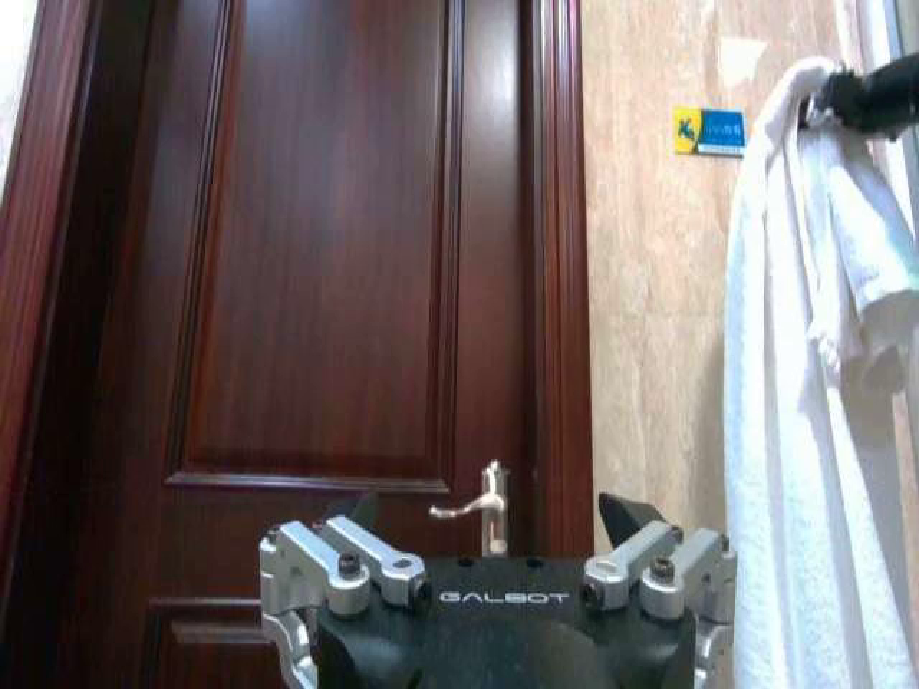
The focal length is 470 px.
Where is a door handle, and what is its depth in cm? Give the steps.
Position in the image: (490, 503)
Endpoints: (430, 508), (507, 508)
Apparent size = 507 - 430 = 77 px
Actual size ≈ 12.2 cm
Distance from the camera = focal length * actual size / apparent size = 470 * 12.2 / 77 = 74.5 cm
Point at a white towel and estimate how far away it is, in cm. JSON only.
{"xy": [822, 300], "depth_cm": 50.1}
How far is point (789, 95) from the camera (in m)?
0.542
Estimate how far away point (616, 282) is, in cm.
72.2
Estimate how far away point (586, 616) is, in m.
0.124
